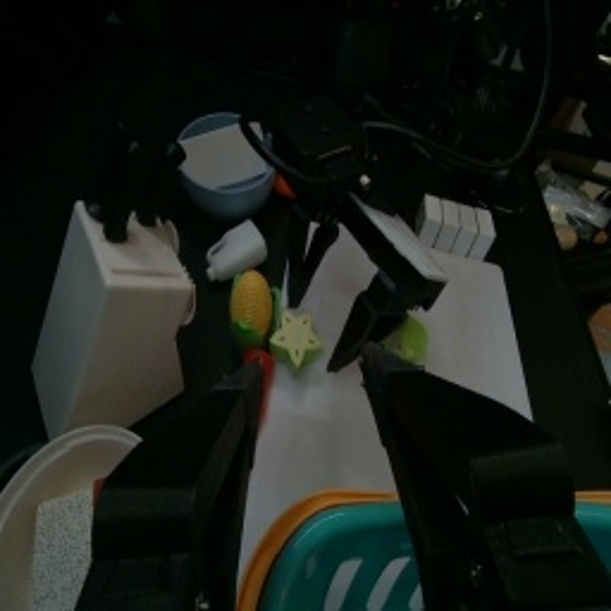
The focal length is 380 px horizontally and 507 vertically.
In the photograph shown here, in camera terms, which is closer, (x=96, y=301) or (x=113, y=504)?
(x=113, y=504)

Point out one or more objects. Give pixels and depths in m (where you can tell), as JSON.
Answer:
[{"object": "white box", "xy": [106, 311], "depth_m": 0.241}, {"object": "white plate", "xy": [63, 490], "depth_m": 0.268}, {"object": "star slice", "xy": [297, 340], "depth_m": 0.375}, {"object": "blue bowl", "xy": [227, 199], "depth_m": 0.424}, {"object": "teal basket", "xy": [395, 547]}, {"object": "white cup", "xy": [235, 251], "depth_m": 0.418}]

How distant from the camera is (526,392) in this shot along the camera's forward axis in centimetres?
41.7

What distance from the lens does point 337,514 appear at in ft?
0.586

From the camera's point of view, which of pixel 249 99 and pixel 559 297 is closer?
pixel 559 297

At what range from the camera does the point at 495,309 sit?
47.0 cm

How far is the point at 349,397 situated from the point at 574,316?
329 mm

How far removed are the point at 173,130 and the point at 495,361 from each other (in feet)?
1.613

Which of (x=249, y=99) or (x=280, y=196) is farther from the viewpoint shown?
(x=249, y=99)

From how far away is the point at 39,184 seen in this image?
17.97 inches

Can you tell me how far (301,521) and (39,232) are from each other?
0.415m

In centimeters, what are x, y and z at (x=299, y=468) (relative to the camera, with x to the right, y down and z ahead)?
(-0.6, 11.1, 34.2)

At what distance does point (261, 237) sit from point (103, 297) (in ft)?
0.710

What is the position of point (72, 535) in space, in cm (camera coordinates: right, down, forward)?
(-16.2, 11.8, 25.6)

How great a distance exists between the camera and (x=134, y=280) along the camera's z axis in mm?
248

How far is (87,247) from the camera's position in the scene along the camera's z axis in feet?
0.813

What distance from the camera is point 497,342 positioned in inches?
17.53

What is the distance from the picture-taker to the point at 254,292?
13.97 inches
